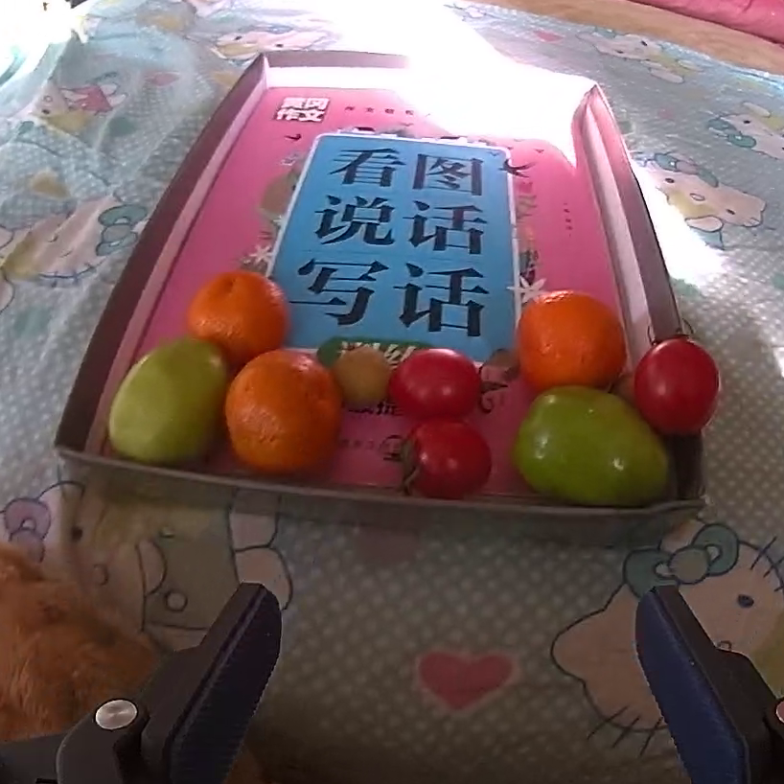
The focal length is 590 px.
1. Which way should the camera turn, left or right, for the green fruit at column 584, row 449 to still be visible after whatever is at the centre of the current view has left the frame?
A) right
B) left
A
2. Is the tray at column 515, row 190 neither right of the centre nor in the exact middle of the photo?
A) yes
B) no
B
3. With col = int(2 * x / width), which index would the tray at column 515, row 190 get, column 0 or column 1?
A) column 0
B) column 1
B
